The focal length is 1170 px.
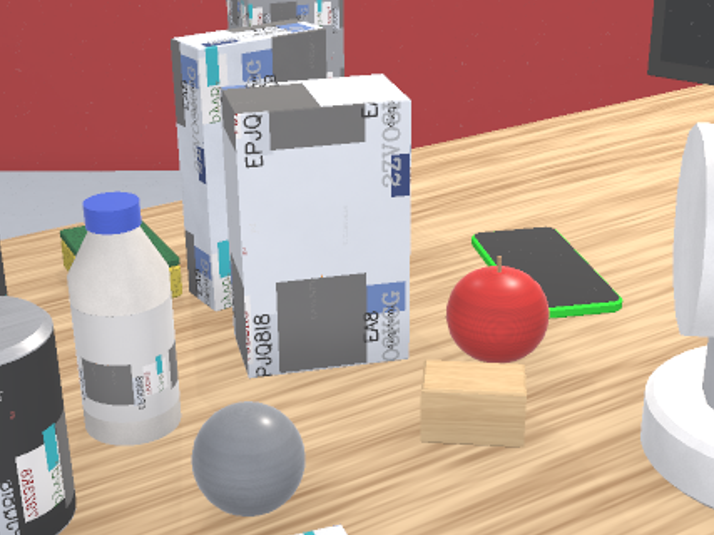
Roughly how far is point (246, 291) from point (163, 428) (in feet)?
0.315

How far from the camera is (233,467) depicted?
1.811 ft

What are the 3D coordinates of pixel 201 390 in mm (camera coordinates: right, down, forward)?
(-94, 74, 700)

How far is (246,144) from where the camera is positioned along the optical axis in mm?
654

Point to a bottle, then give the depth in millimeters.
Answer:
[122, 326], 615 millimeters

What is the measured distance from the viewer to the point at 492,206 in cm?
98.0

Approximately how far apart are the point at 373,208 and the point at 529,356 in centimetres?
14.2

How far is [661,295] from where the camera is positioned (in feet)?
2.683

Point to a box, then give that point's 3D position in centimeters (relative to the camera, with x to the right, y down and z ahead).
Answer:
(318, 221), at (-2.3, -2.7, 68.2)

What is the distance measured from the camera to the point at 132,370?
626 mm

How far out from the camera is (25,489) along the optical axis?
1.769 feet

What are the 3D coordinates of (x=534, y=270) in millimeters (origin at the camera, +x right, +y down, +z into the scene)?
(126, 2, 839)

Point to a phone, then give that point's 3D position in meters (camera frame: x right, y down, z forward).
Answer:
(550, 268), at (0.138, 0.001, 0.841)

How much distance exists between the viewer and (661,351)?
0.741 metres

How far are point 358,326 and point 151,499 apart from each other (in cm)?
18.1

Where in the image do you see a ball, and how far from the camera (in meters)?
(248,458), 0.552 meters

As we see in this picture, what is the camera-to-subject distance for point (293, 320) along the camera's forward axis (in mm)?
704
